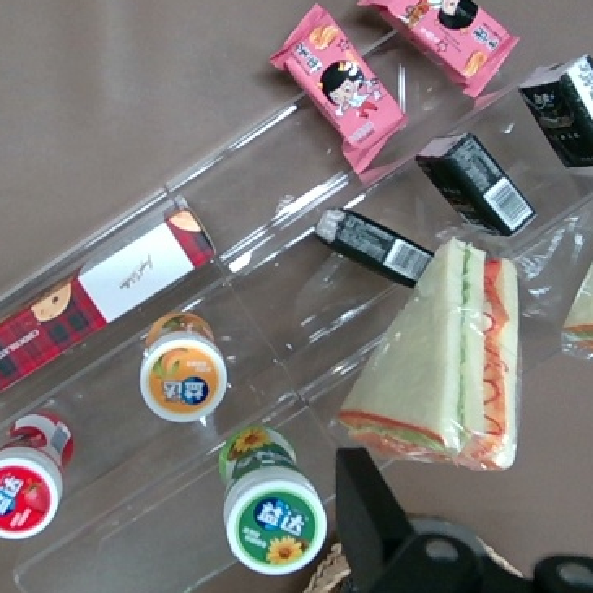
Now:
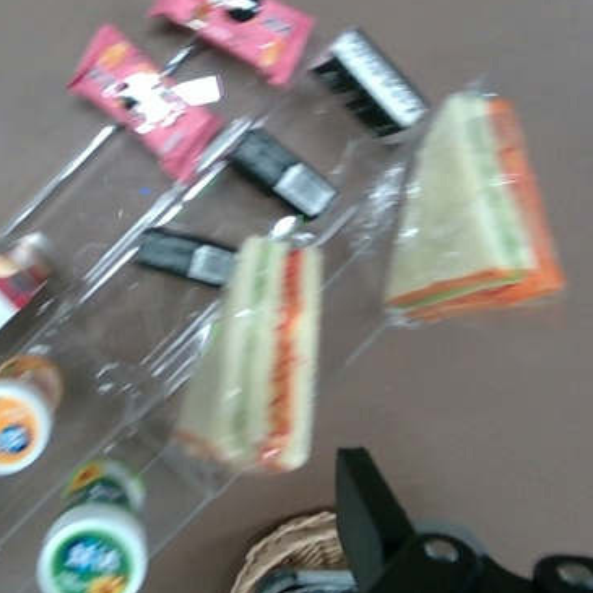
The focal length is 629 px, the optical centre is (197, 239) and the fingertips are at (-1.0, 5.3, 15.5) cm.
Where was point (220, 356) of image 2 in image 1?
[437, 348]
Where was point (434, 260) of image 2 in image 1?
out of view
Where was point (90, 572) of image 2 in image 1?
[277, 531]
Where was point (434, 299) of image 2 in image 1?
out of view
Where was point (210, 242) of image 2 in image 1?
[401, 237]
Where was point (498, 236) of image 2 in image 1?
out of view
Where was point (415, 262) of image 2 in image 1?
out of view
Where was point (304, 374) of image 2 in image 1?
[511, 381]
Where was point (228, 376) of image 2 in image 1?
[449, 368]
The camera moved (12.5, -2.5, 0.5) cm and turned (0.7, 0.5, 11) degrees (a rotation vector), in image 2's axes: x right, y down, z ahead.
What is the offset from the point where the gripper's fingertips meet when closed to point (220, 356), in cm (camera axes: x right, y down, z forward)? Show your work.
Match in image 1: (437, 348)
Lens distortion: small
Without the rotation = (437, 348) rotated by (-0.7, -0.5, -11) degrees = (448, 308)
Shift in x = 448 - 220 = 228 px
Pixels from centre = 448 - 197 = 251 px
Depth = (focal length * move right - pixels from centre * move ahead) / shift = (629 * 12.5 - 251 * 0.5) / 228 = (7862.5 - 125.5) / 228 = 7737 / 228 = 33.9 cm
Right of the camera = (x - centre x) * depth / focal length = (220 - 197) * 33.9 / 629 = 1.2 cm
Down from the camera = (y - centre y) * depth / focal length = (356 - 239) * 33.9 / 629 = 6.3 cm
Offset = (right, down, depth) - fingertips = (1.2, 6.3, 33.9) - (-1.0, 5.3, 15.5) = (2.2, 1.0, 18.4) cm
Between the fingers? no
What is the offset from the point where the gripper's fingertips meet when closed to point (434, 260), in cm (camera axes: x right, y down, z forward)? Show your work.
Match in image 1: out of view, so can't triangulate
Depth ≈ 35.2 cm
Right of the camera = (x - centre x) * depth / focal length = (434 - 197) * 35.2 / 629 = 13.3 cm
Down from the camera = (y - centre y) * depth / focal length = (260 - 239) * 35.2 / 629 = 1.2 cm
Offset = (right, down, depth) - fingertips = (13.3, 1.2, 35.2) - (-1.0, 5.3, 15.5) = (14.3, -4.1, 19.7) cm
Between the fingers? no
